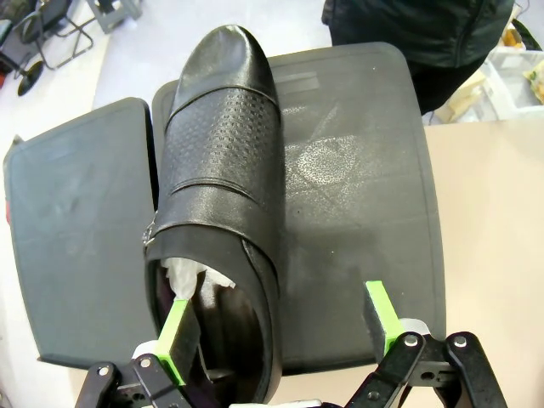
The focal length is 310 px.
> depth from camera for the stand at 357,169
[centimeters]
22.2 cm.
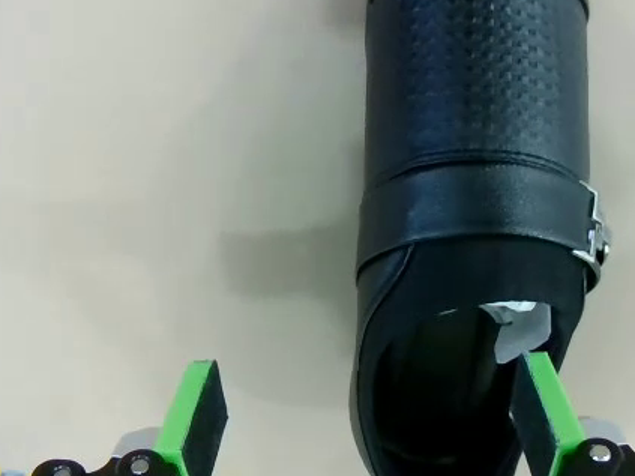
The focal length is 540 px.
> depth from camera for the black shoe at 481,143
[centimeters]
14.7 cm.
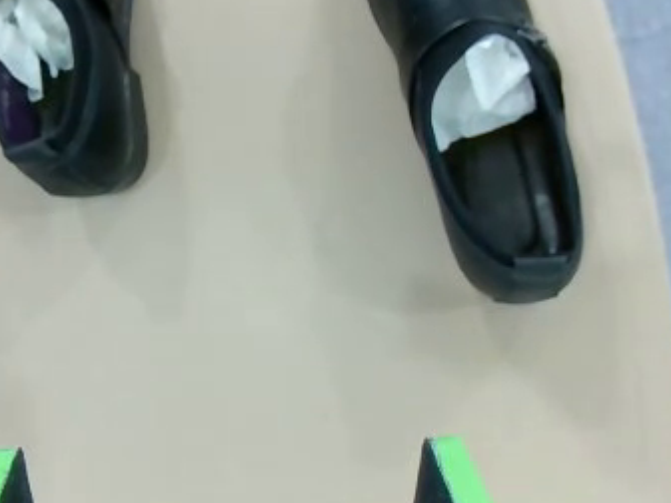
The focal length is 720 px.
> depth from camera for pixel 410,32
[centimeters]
34.9 cm.
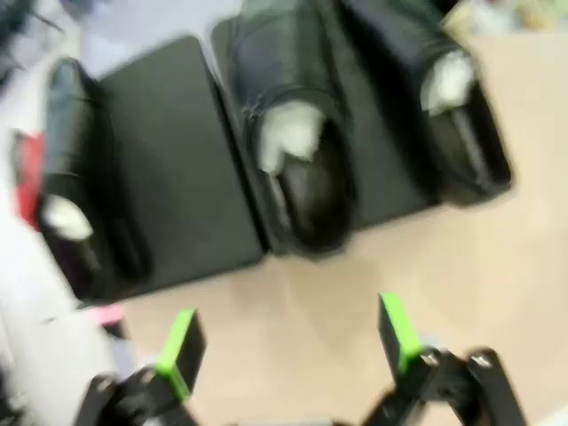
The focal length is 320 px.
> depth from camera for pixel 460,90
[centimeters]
21.0 cm.
